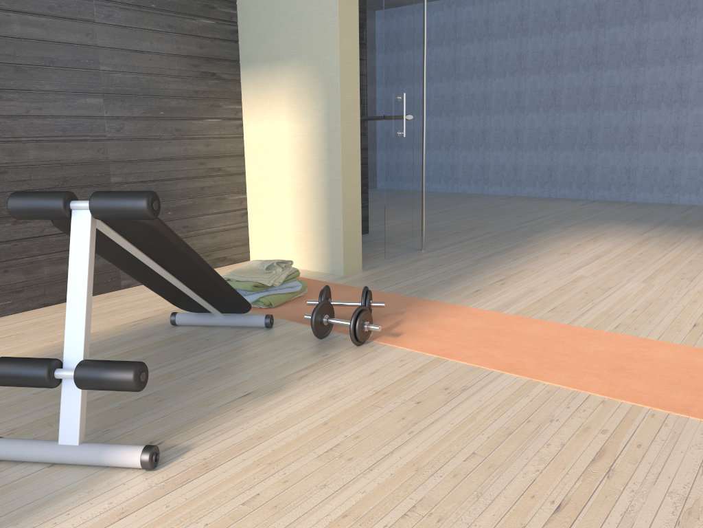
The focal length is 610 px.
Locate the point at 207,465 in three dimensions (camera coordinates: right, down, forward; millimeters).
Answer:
(-402, 561, 1700)

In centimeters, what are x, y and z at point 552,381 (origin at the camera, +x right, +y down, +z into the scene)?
(73, 43, 222)

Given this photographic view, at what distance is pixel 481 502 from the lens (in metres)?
1.50

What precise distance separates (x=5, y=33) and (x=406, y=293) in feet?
8.04

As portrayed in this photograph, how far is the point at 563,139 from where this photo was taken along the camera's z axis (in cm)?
808

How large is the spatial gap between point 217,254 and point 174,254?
7.09ft

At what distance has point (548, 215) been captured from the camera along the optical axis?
656 centimetres

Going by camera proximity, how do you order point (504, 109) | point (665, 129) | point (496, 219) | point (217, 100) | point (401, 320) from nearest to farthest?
point (401, 320), point (217, 100), point (496, 219), point (665, 129), point (504, 109)

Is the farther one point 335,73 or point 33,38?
point 335,73

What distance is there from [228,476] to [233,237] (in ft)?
9.27

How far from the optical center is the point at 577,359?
7.95ft

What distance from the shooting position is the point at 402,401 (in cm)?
208

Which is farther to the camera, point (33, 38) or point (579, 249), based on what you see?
point (579, 249)

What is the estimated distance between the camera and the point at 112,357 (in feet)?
8.36

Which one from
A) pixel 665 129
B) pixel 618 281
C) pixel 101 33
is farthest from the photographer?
pixel 665 129

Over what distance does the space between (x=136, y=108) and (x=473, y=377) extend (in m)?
2.56

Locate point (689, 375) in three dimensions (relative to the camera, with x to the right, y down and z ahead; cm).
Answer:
(125, 41, 225)

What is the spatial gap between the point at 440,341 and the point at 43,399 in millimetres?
1569

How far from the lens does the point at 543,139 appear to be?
8258 mm

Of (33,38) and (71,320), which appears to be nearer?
(71,320)

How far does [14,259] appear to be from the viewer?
3.17 meters

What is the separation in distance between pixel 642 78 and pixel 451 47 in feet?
8.86

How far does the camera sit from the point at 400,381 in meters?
2.25
